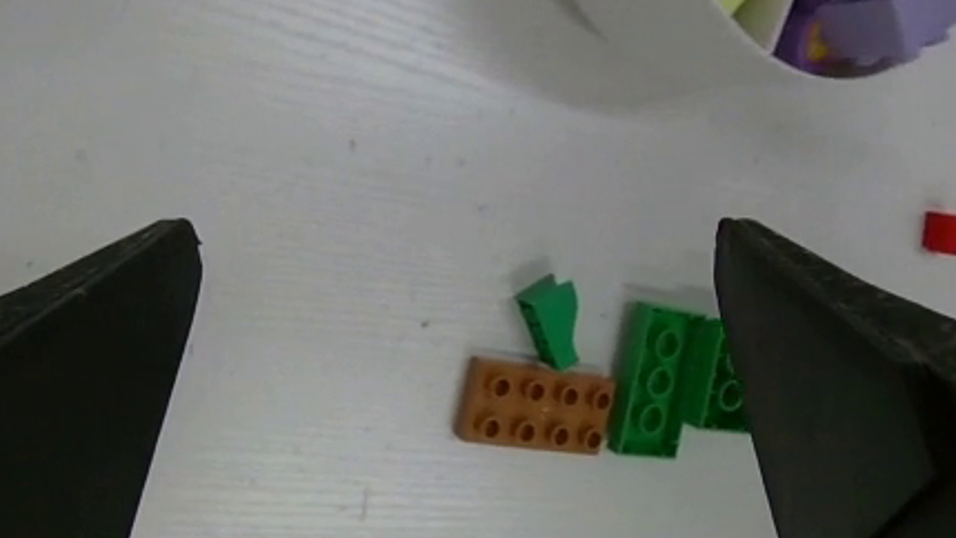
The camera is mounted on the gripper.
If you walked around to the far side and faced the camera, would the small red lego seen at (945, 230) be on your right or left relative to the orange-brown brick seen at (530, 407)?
left
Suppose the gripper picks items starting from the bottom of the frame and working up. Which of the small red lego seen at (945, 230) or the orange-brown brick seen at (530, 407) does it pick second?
the small red lego
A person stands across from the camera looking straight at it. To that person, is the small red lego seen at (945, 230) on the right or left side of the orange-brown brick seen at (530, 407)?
left
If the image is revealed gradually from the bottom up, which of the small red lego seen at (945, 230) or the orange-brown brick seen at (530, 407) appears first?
the orange-brown brick
